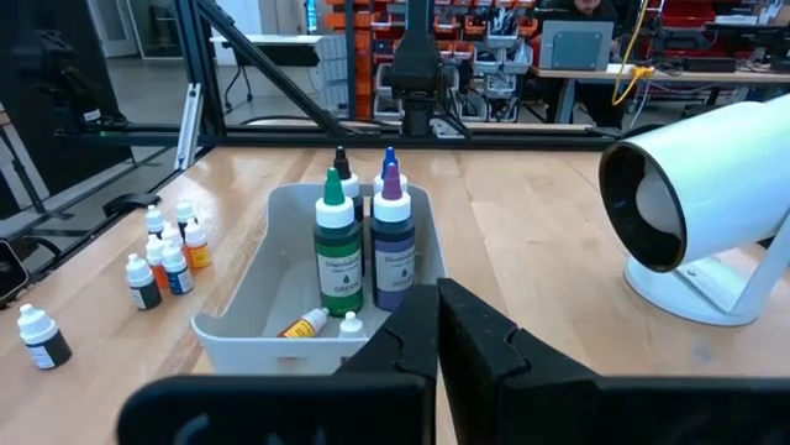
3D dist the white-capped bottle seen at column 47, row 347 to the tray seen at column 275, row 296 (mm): 154
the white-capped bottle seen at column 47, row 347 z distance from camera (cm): 27
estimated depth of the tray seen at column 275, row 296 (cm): 34
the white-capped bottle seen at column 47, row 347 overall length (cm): 5
